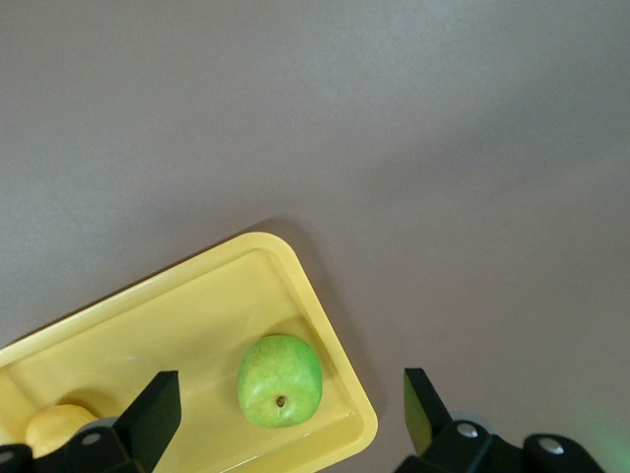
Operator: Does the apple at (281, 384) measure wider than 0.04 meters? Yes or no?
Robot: Yes.
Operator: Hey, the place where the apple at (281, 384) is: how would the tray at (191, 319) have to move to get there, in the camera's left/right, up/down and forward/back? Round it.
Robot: Right: 0.09 meters, down: 0.04 meters, back: 0.05 meters.
